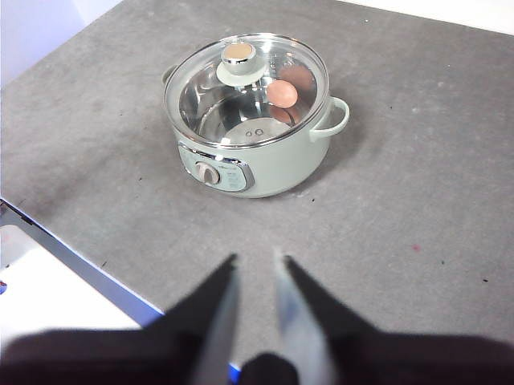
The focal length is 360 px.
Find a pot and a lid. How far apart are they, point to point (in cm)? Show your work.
Pot: pixel (249, 103), depth ≈ 62.9 cm
Lid: pixel (243, 75), depth ≈ 49.2 cm
Gap in the image plane ≈ 0.5 cm
Depth gap = 62.9 − 49.2 = 13.7 cm
Straight-line distance = √(gap in the image plane² + depth gap²) = √(0.5² + 13.7²) = 13.7 cm
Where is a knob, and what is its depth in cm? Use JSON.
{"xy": [207, 174], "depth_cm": 50.8}
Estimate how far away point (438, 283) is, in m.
0.462
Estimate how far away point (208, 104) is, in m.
0.608
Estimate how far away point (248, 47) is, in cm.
48.5
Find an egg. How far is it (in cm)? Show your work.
Location: (283, 94)
Edges: (267, 94), (297, 94)
Apparent size = 297 − 267 = 30 px
Real size ≈ 5.2 cm
Depth = focal length × real size ÷ apparent size = 360 × 5.2 ÷ 30 = 62.4 cm
